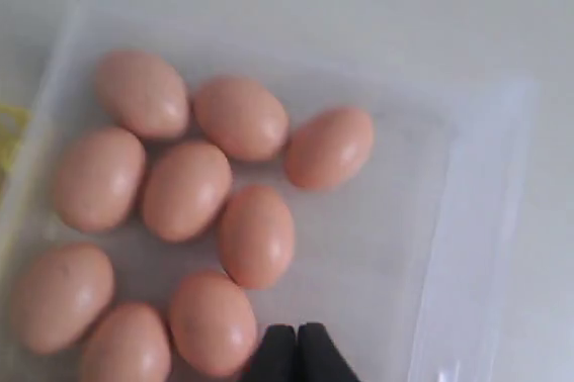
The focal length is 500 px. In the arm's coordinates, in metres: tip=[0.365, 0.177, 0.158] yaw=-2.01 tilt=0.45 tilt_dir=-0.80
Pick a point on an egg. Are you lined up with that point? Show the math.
Egg: at (212, 323)
Spot straight below the gripper: (242, 306)
Gap right in the image ~ -0.014 m
Gap up in the image ~ -0.008 m
Image right, in the arm's axes = (cos(yaw), sin(yaw)) = (cos(-2.01), sin(-2.01)) = (-0.425, -0.905)
Image up, in the arm's axes = (-sin(yaw), cos(yaw)) = (0.905, -0.425)
Move = gap right * image right + gap up * image up = -0.014 * (-0.425, -0.905) + (-0.008) * (0.905, -0.425) = (-0.001, 0.016) m
Goal = tip + move = (0.365, 0.177) + (-0.001, 0.016) = (0.364, 0.193) m
Distance to move = sqrt((-0.001)**2 + 0.016**2) = 0.016 m
Lined up (within 0.02 m)? 0.016 < 0.02, so yes
